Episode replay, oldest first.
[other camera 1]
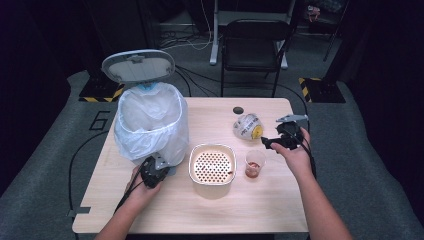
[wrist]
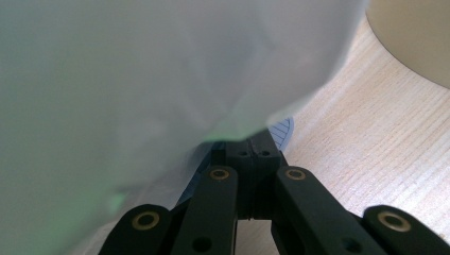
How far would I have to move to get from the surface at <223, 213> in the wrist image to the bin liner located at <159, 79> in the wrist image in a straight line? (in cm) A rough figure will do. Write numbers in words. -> Ten centimetres.
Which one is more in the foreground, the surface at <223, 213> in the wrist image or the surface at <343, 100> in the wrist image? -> The surface at <223, 213> in the wrist image.
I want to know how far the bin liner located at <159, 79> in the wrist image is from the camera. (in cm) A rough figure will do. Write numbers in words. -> Thirteen centimetres.
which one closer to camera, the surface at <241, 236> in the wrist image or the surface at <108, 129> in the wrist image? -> The surface at <241, 236> in the wrist image.
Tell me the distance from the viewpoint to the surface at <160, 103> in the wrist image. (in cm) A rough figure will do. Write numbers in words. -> Thirteen centimetres.
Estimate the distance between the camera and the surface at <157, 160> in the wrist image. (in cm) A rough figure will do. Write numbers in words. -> Twelve centimetres.
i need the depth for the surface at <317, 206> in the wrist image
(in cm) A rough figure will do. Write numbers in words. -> Six centimetres.
